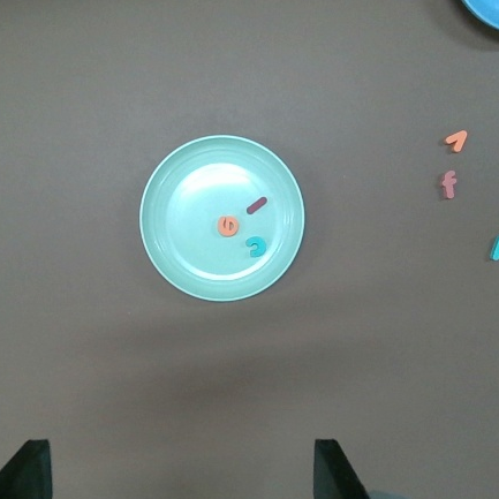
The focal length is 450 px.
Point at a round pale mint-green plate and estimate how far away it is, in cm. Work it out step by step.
Position in the image: (214, 176)
Endpoints: (221, 135), (221, 300)
Span in pixels = 300 - 135 = 165 px
True span ~ 19.7 cm
Distance from the camera = focal length * true span / span in pixels = 450 * 19.7 / 165 = 53.7 cm
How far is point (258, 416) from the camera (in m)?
0.60
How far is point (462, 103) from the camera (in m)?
0.53
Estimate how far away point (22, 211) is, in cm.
56.2
